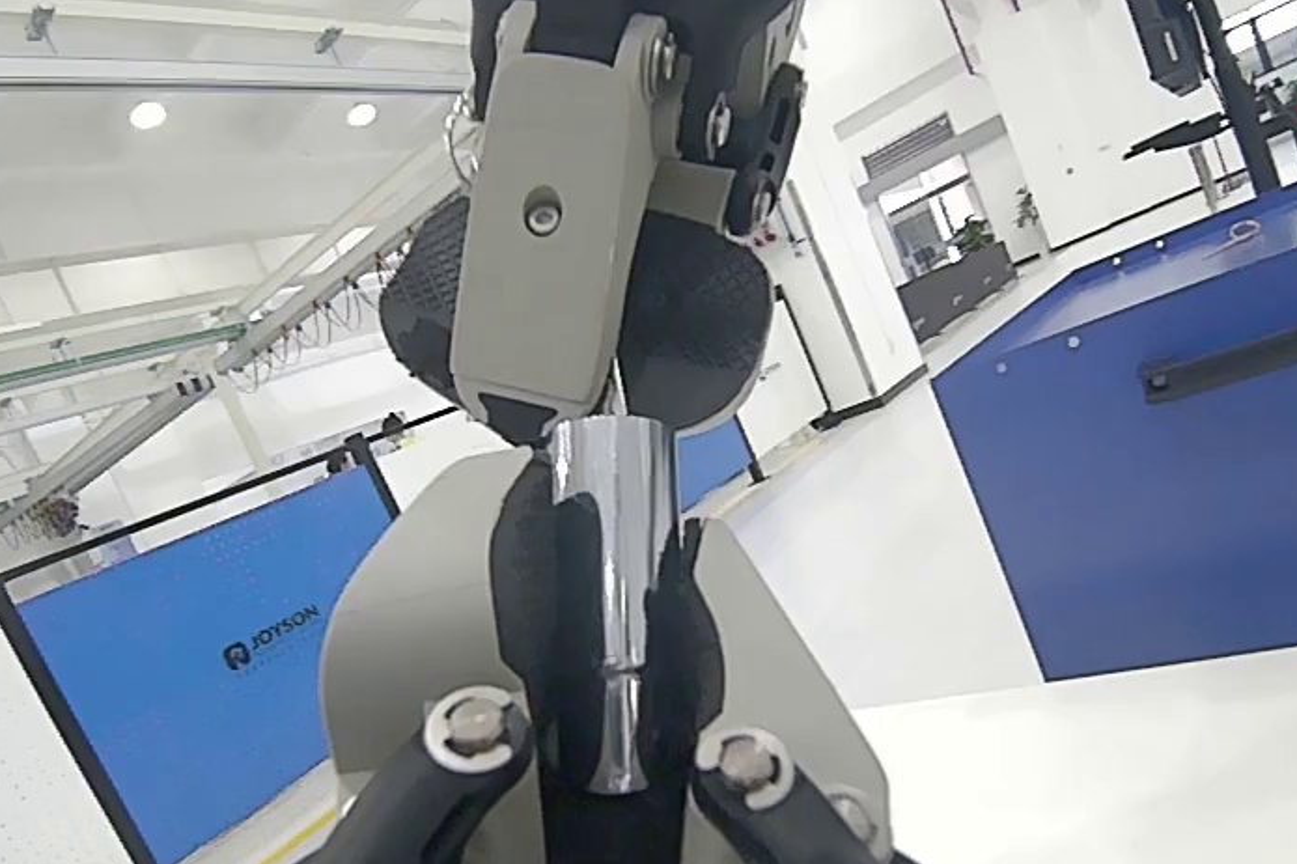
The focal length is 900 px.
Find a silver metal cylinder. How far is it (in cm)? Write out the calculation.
Pixel: (611, 461)
Opposite edges: (610, 416), (637, 790)
Size in the image = sqrt((637 - 610)**2 + (790 - 416)**2) = 375 px
True size ~ 4.8 cm
Depth = focal length * true size / size in the image = 900 * 4.8 / 375 = 11.5 cm
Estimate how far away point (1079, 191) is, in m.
6.804
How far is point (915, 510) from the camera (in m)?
3.551
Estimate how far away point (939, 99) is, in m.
7.321
